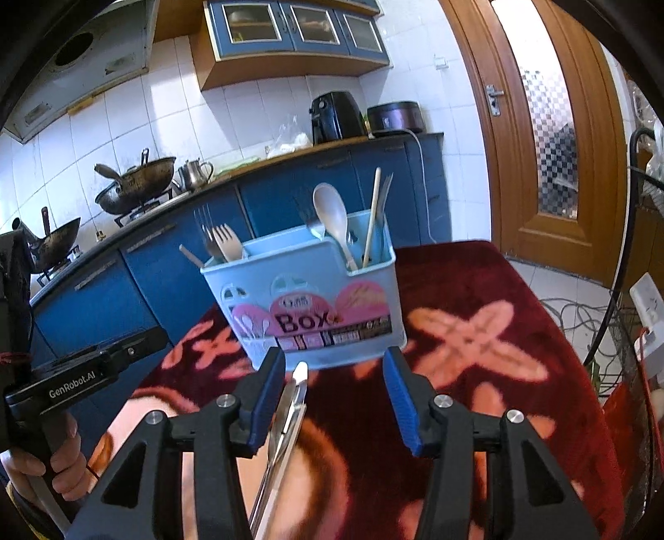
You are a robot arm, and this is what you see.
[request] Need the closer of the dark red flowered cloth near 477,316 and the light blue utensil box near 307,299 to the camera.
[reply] light blue utensil box
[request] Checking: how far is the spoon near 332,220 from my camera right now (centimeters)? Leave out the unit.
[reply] 24.8
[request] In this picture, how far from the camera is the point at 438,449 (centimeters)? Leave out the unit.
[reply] 6.5
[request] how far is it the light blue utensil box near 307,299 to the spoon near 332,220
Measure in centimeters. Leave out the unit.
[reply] 8.3
